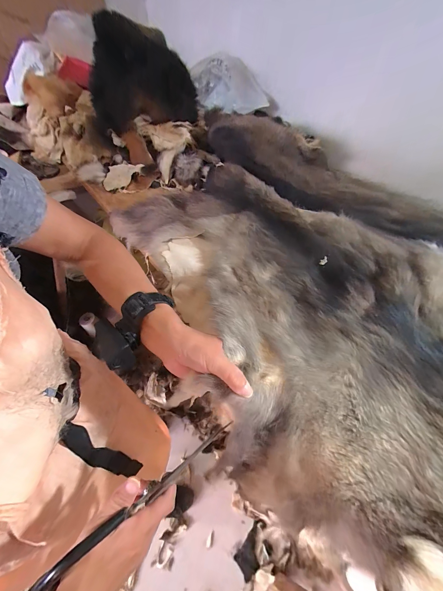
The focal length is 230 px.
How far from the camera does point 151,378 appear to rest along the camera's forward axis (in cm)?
114.5

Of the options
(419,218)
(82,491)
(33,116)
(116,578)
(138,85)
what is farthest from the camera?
(33,116)

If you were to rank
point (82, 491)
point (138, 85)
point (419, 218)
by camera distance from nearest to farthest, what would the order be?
1. point (82, 491)
2. point (419, 218)
3. point (138, 85)

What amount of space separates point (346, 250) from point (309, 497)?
1.210 ft

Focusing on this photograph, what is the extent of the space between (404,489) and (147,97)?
3.149 ft

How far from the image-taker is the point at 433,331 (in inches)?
13.21

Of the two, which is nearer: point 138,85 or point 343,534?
point 343,534

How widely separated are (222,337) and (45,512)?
11.83 inches

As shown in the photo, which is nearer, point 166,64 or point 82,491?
point 82,491

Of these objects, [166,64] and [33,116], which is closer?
[166,64]

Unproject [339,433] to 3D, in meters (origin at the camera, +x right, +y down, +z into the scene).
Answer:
(0.128, 0.150, 0.247)

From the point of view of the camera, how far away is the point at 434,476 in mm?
214

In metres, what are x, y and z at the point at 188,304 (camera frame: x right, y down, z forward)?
(-0.054, 0.016, 0.389)

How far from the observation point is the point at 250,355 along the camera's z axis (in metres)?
0.27

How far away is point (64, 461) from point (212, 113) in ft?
2.78

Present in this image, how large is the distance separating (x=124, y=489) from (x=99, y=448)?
120 mm

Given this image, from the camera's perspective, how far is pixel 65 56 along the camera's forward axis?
775mm

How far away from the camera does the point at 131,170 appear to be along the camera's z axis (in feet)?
2.14

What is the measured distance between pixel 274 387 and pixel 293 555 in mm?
957

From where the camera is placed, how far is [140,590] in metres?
0.72

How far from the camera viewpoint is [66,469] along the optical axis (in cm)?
30.2

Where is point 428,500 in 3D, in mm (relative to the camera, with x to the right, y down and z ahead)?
(189, 187, 207)

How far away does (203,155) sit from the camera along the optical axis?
2.414 feet
